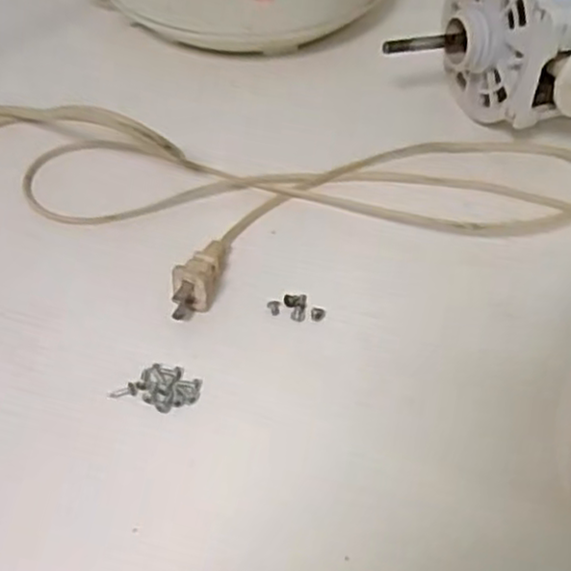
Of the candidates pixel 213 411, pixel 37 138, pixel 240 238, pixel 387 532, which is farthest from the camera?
pixel 37 138

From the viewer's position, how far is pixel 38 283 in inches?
15.54

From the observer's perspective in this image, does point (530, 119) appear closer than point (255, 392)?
No

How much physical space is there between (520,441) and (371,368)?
0.255ft

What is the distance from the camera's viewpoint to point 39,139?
468 mm

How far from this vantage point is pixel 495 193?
44.0cm

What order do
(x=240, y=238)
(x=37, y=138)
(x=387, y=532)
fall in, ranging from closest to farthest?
(x=387, y=532)
(x=240, y=238)
(x=37, y=138)

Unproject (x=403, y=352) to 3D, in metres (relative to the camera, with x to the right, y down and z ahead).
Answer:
(0.060, 0.035, 0.371)

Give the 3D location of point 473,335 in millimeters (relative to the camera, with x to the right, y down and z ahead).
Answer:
(95, 26, 372)

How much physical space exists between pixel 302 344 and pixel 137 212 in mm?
133

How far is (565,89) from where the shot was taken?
426 mm

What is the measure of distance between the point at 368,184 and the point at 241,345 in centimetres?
14.2

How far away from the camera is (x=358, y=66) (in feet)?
1.754

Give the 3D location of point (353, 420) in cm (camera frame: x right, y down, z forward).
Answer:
(3.3, 6.6, 34.8)

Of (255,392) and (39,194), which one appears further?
(39,194)

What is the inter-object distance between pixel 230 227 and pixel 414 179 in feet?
0.392

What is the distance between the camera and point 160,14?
20.49 inches

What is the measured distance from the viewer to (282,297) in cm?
39.2

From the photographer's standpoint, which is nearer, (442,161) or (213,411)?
(213,411)

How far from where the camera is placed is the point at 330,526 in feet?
1.035

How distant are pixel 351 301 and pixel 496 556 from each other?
148 millimetres

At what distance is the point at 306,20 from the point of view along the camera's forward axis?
1.615 ft

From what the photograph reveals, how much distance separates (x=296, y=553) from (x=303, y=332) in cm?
11.8
